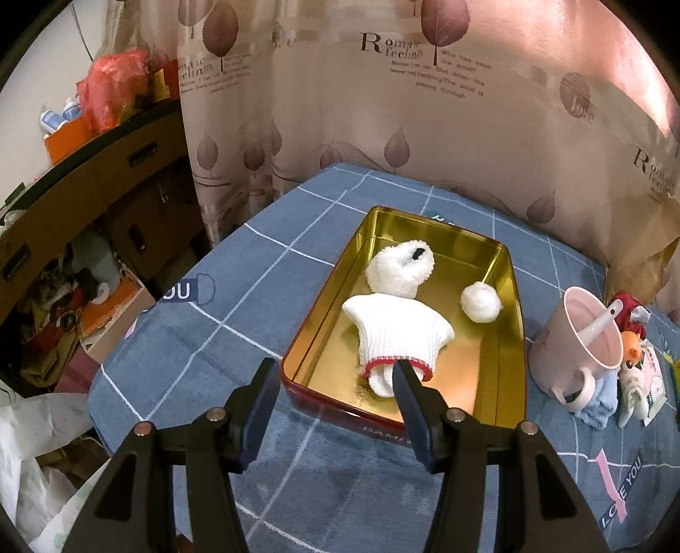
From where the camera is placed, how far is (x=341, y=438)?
0.170m

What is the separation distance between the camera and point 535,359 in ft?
0.653

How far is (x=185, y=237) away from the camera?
74.5 cm

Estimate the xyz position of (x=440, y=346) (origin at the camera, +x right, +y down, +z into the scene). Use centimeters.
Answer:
(8.8, 4.4, 20.4)

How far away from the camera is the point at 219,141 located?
0.467m

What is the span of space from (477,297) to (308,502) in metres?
0.230

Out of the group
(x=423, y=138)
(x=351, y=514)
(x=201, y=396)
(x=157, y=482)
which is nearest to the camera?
(x=157, y=482)

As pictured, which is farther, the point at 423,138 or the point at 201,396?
the point at 423,138

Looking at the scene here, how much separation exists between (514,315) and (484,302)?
0.113 ft

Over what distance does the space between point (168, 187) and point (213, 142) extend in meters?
0.255

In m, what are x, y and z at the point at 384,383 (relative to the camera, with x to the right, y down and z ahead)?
(0.035, 0.065, 0.180)

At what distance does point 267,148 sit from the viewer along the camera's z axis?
574 millimetres

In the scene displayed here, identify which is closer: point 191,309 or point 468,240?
point 191,309

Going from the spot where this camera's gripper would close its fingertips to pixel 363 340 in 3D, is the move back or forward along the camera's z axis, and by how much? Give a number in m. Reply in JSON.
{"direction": "forward", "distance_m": 0.070}

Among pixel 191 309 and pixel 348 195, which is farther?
pixel 348 195

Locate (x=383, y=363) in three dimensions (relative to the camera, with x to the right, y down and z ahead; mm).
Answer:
(33, 49, 177)

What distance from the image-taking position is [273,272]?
0.941 ft

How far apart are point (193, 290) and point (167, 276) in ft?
2.183

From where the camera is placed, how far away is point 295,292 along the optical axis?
270 mm

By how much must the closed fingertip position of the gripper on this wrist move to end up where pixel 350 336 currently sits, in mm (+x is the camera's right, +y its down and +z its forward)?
(14, 4, 102)

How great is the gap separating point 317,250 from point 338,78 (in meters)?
0.354

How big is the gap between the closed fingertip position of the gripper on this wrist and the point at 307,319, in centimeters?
6.1

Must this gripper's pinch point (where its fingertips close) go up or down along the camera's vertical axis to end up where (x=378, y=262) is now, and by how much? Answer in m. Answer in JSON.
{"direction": "up", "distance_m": 0.064}

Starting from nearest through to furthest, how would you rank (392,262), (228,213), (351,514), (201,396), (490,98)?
(351,514), (201,396), (392,262), (490,98), (228,213)

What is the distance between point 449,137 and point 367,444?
464mm

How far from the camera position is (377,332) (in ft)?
0.649

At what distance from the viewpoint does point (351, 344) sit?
0.744 feet
